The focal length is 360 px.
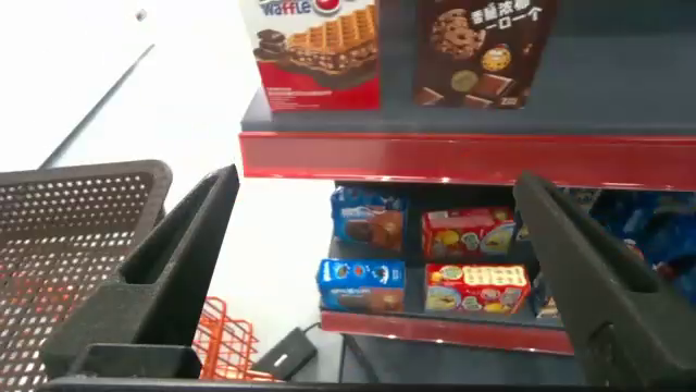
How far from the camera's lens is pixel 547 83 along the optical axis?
0.933 feet

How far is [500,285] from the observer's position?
1.614 ft

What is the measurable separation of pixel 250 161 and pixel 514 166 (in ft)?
0.690

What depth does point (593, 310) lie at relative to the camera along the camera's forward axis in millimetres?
85

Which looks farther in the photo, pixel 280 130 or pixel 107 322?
pixel 280 130

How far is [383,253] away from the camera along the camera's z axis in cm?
63.0

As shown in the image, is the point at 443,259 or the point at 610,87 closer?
the point at 610,87

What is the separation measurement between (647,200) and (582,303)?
0.606m

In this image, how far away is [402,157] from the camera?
10.81 inches

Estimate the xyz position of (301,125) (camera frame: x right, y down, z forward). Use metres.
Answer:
(-0.036, -0.058, 0.278)

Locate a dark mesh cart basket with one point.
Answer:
[54, 250]

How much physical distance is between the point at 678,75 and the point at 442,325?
40.9 centimetres

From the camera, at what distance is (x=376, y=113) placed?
0.274m

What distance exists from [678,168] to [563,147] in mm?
86

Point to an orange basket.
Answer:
(222, 338)

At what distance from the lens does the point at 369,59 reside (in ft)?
0.813

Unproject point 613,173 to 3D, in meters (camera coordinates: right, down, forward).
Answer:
(0.200, -0.020, 0.264)

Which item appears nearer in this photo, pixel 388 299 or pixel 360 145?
pixel 360 145

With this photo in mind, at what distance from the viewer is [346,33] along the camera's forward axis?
234 millimetres
